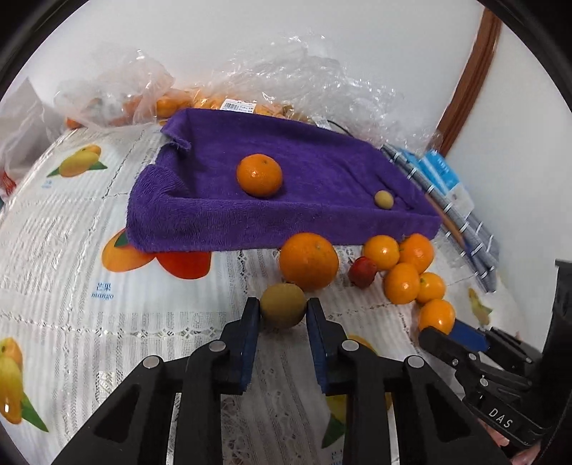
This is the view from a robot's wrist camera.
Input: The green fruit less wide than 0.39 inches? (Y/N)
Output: N
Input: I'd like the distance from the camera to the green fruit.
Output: 4.3 inches from the camera.
